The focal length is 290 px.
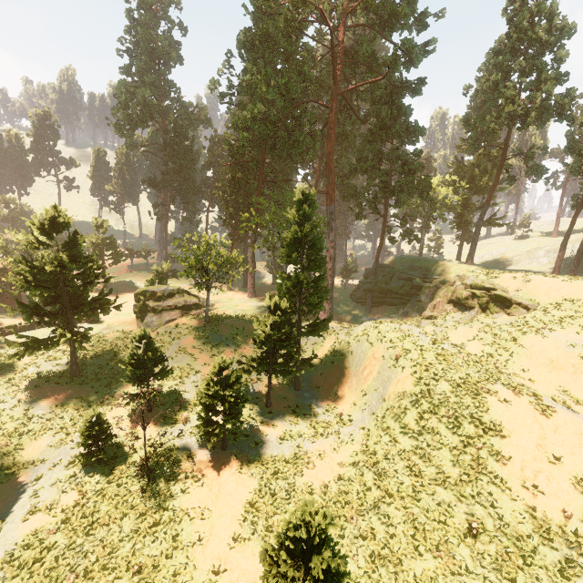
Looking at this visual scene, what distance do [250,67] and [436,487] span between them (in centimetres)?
4289

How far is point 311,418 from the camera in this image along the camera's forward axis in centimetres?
2131

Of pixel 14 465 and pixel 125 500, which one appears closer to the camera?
pixel 125 500

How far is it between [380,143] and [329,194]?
10.6m

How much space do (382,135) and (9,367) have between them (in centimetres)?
4463

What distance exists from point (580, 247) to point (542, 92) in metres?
16.7

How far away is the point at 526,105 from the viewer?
98.4 feet

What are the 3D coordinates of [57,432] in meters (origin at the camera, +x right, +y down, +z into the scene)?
(-15.81, 9.52, 19.72)

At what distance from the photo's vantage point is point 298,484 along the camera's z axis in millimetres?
15984

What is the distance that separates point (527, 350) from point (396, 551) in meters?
17.3

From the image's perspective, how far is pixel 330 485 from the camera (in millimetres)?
15734

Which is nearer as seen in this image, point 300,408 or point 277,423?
point 277,423

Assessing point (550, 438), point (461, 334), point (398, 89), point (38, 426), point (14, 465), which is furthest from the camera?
point (398, 89)

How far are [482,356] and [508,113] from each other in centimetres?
2560

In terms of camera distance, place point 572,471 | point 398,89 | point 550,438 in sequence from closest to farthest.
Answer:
point 572,471 < point 550,438 < point 398,89

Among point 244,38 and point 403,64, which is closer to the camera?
point 403,64

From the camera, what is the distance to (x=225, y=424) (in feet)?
53.7

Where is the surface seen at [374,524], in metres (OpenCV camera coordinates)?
(3.81, 10.63, 13.31)

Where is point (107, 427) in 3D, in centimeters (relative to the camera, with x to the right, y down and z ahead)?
(-1021, 754, 1614)

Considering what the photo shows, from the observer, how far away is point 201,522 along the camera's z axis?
13602 mm

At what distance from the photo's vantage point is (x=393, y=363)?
20938mm

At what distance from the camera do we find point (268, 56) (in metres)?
34.1

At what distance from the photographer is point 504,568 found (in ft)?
35.3
